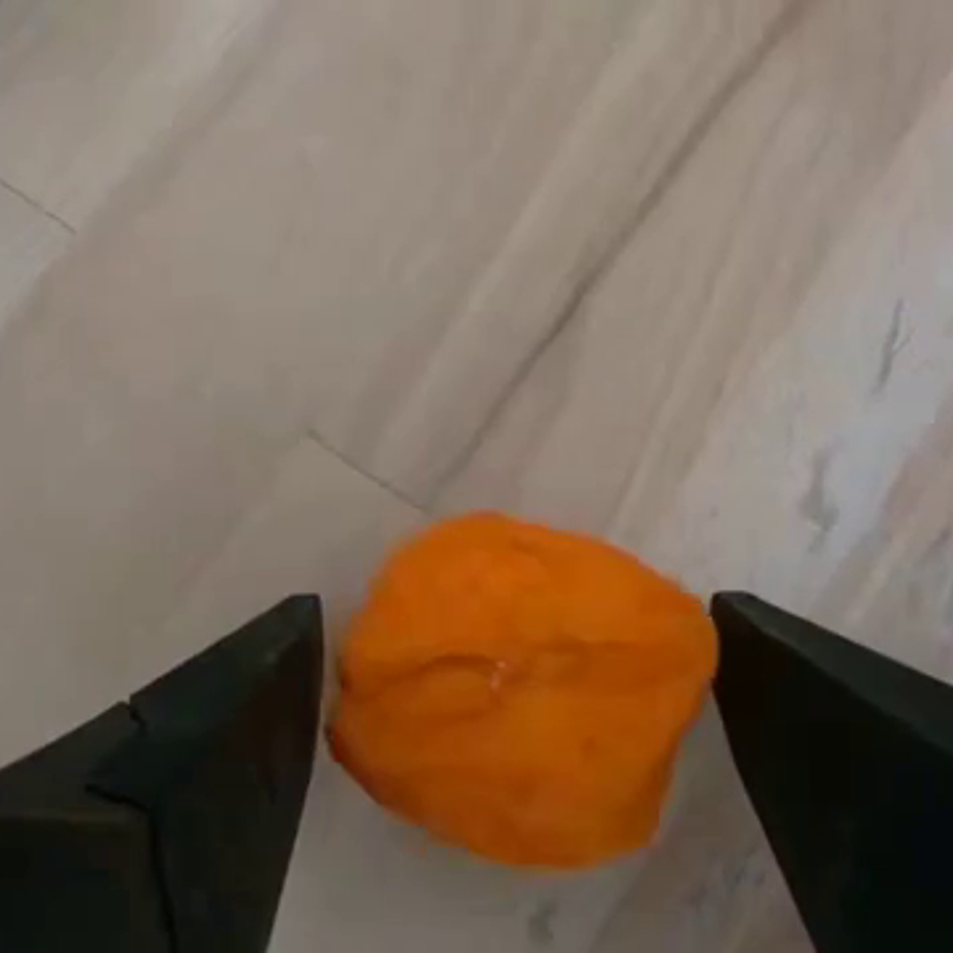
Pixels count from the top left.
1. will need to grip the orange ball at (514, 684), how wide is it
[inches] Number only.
1.4
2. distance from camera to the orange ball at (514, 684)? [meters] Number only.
0.085
